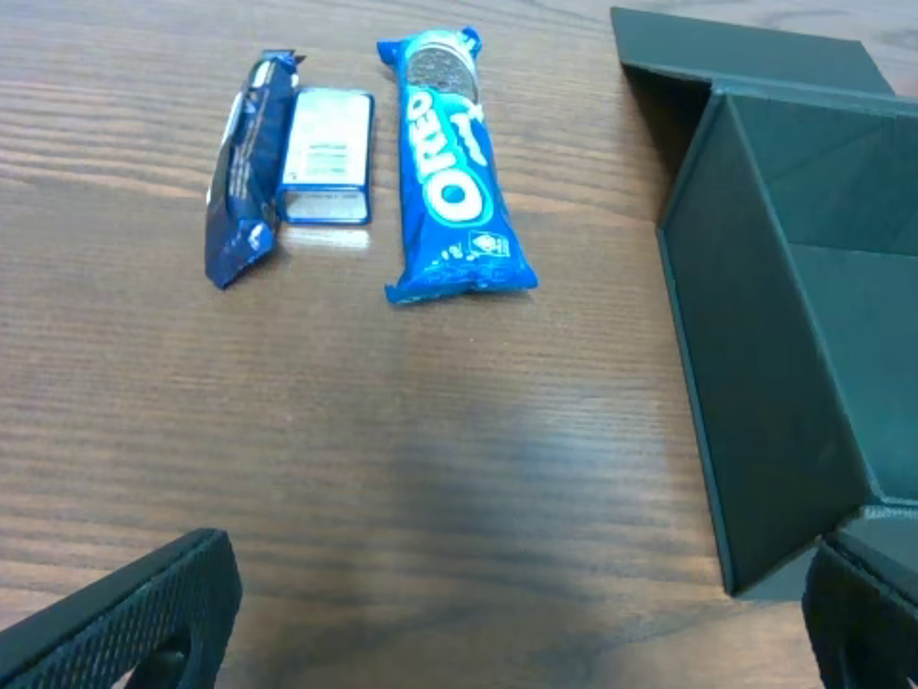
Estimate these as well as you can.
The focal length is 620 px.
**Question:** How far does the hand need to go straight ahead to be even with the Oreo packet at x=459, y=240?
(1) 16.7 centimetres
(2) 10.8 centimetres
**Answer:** 1

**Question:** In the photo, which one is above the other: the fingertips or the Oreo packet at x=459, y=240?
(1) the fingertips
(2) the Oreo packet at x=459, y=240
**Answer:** 2

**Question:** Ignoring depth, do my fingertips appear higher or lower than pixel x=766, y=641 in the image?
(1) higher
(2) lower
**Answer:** 1

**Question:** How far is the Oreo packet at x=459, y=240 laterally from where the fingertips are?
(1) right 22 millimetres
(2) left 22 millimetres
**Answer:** 2

